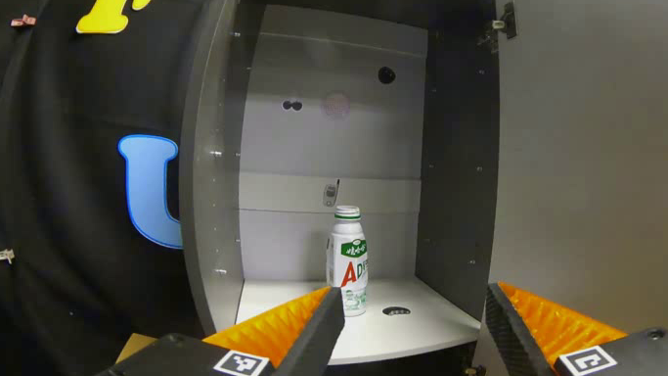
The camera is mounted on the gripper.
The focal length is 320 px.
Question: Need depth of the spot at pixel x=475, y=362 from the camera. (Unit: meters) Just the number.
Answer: 0.406

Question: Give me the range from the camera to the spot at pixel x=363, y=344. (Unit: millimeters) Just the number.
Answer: 406

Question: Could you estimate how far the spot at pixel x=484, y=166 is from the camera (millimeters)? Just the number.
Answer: 406

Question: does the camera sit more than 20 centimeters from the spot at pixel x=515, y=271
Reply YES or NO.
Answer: YES

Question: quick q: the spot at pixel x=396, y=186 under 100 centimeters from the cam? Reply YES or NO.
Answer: YES

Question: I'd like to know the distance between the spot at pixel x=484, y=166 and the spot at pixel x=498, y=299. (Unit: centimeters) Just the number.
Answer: 33.0

